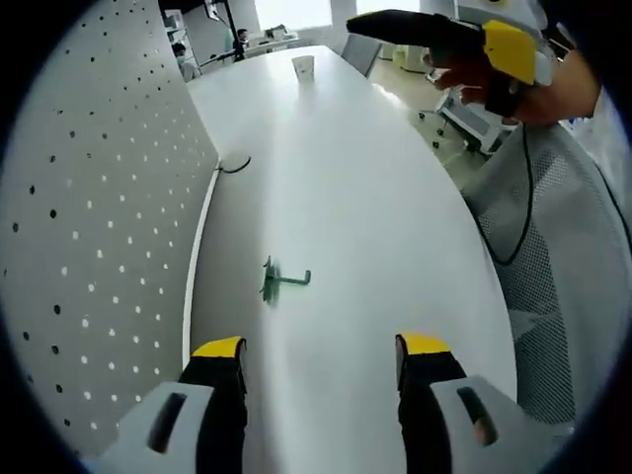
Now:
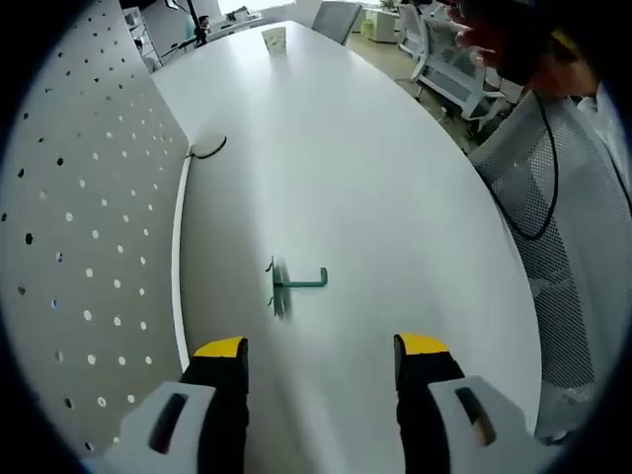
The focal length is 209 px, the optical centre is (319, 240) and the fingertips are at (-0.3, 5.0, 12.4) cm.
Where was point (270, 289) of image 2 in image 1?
[262, 281]
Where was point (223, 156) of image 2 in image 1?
[247, 173]
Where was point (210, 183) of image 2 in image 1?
[233, 195]
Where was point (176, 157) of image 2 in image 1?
[205, 168]
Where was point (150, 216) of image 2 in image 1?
[169, 218]
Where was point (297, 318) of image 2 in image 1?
[281, 306]
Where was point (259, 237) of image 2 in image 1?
[264, 240]
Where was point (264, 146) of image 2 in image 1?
[281, 168]
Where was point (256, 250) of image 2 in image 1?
[259, 250]
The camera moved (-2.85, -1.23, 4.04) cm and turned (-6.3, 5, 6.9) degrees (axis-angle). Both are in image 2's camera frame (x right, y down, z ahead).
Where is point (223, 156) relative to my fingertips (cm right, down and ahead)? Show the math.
Match in image 1: (247, 173)
Lens distortion: too large to triangulate
Depth by eye ~ 22.6 cm
Right of the camera ~ -11.9 cm
Down from the camera ~ -10.5 cm
From the fingertips = (right, down, depth) - fingertips = (-11.9, -10.5, 22.6) - (-0.3, 5.0, 12.4) = (-11.6, -15.5, 10.2) cm
Between the fingers? no
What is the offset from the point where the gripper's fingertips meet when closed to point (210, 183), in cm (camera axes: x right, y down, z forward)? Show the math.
Match in image 1: (233, 195)
Lens distortion: too large to triangulate
Depth by eye ~ 20.9 cm
Right of the camera ~ -12.4 cm
Down from the camera ~ -6.6 cm
From the fingertips = (right, down, depth) - fingertips = (-12.4, -6.6, 20.9) - (-0.3, 5.0, 12.4) = (-12.1, -11.6, 8.5) cm
Between the fingers? no
